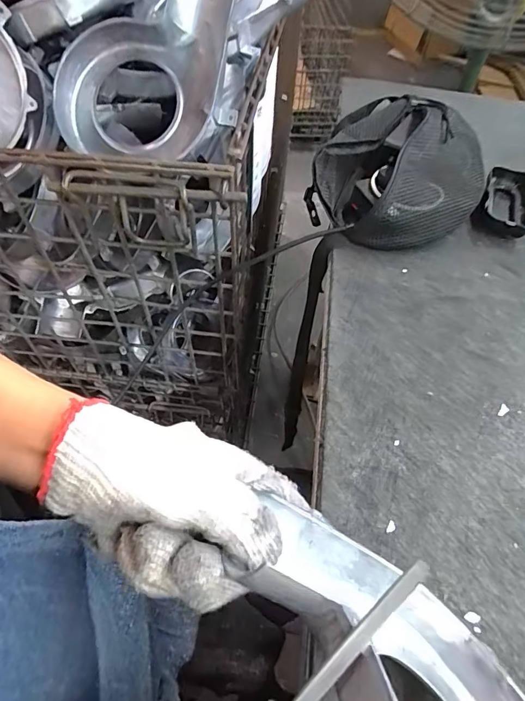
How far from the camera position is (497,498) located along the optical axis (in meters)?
0.324

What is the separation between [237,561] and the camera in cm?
21.0

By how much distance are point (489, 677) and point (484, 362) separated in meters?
0.241

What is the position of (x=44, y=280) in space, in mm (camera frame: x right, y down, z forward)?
(-311, -100, 607)

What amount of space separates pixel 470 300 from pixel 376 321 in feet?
0.361

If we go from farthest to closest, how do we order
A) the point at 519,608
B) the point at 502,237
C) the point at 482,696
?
the point at 502,237
the point at 519,608
the point at 482,696

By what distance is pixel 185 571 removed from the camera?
0.625 feet

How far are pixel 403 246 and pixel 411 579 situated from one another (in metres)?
0.356

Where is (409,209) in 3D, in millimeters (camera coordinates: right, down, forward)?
(153, -146, 441)

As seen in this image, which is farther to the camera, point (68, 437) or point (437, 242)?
point (437, 242)

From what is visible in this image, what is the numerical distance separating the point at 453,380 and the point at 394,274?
0.426ft

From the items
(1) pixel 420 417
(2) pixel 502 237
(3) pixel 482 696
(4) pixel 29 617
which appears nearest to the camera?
(4) pixel 29 617

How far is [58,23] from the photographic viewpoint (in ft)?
1.368

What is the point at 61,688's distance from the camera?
0.211m

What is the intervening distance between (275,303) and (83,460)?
1.256 metres

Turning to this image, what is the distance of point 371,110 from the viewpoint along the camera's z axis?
0.554 meters

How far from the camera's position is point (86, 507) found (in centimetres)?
21.8

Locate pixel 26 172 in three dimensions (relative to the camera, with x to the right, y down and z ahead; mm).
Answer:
(-244, -184, 439)

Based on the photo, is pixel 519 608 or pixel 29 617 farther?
pixel 519 608

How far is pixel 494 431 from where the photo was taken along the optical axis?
35.4 cm

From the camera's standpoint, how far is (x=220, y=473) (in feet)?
0.717

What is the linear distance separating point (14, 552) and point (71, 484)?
0.134ft

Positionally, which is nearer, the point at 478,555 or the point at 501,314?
the point at 478,555
